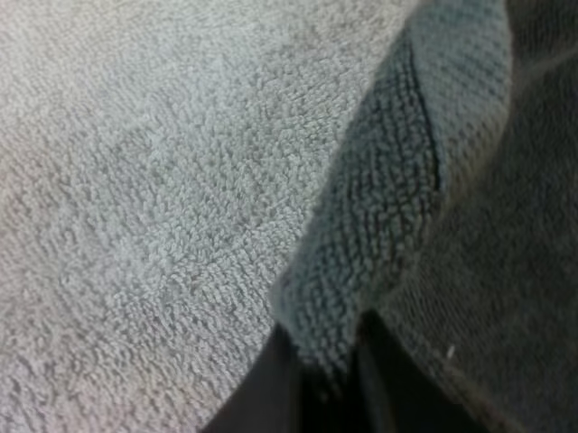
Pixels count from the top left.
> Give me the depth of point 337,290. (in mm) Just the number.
91
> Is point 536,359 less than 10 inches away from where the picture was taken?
Yes
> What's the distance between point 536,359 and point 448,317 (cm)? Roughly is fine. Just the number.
3
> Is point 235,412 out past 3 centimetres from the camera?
Yes
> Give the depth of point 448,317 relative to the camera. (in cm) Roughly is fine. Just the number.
15
